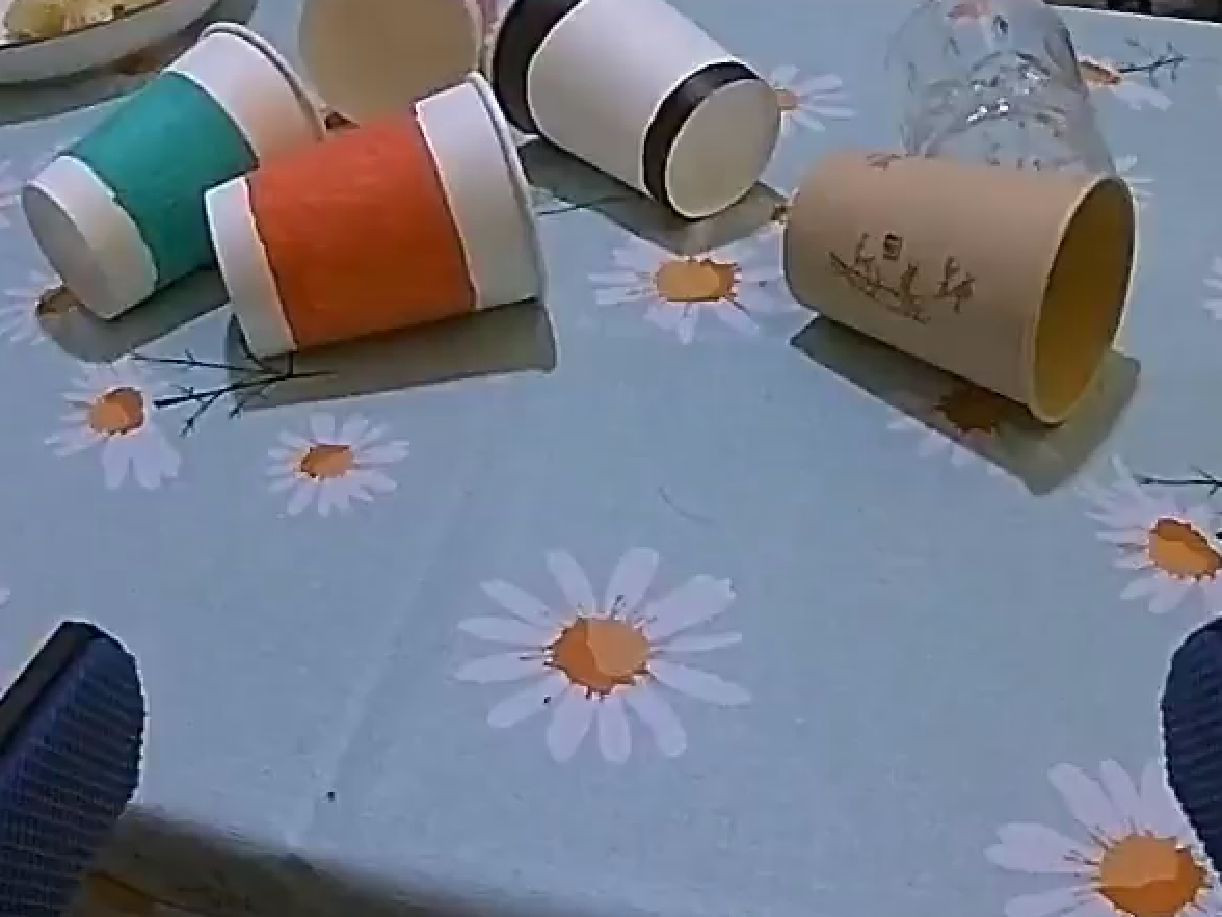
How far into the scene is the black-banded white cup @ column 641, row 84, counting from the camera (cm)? 42.6cm.
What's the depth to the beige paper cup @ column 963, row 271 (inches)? 12.9in.
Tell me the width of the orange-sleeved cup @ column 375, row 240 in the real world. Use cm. 6.1cm.
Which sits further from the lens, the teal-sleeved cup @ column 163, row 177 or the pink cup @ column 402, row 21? The pink cup.
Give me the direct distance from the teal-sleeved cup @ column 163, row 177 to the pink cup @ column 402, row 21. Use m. 0.136m.
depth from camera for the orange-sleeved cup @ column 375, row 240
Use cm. 35.8cm.
